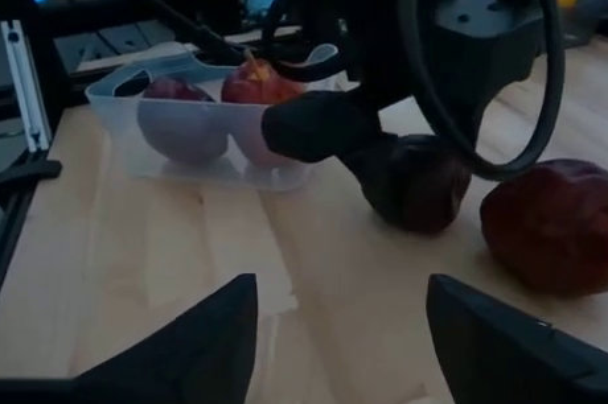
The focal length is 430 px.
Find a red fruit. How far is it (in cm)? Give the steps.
Position in the image: (184, 134)
Edges: (139, 103), (227, 142)
Size in the image = √((227 - 139)² + (142 - 103)²) = 96 px
Actual size ≈ 7.7 cm
Distance from the camera = focal length · actual size / size in the image = 430 · 7.7 / 96 = 34.5 cm
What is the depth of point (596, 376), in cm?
5.8
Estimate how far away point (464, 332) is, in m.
0.086
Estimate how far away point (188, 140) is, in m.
0.350
